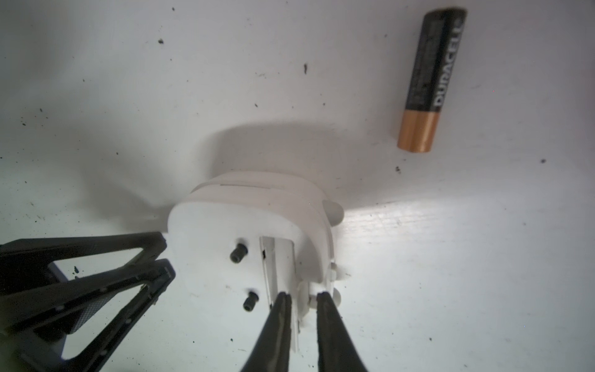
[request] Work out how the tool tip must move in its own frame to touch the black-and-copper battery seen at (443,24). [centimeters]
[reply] right by 5 cm, up by 10 cm and forward by 3 cm
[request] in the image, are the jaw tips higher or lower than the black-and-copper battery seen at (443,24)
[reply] lower
